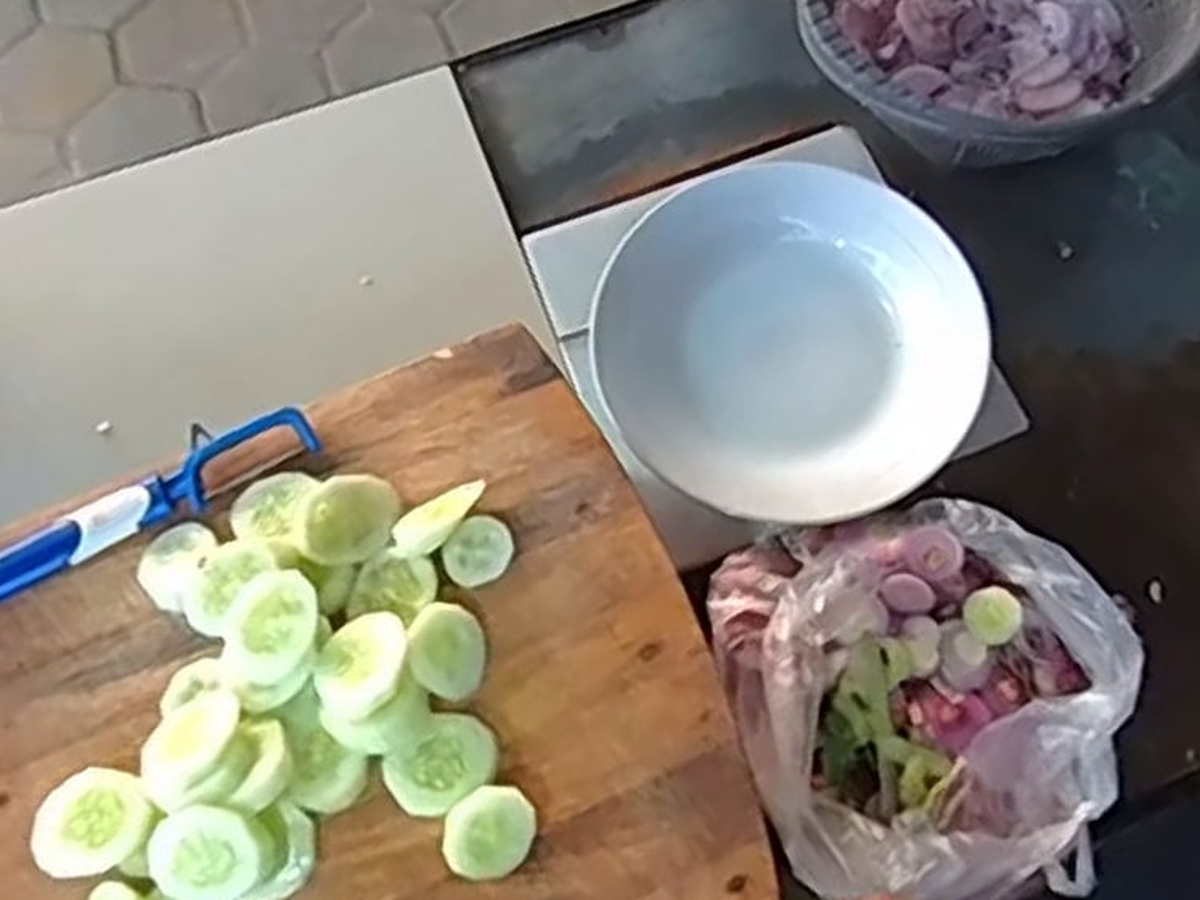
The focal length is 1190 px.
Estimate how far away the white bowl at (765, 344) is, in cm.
69.6
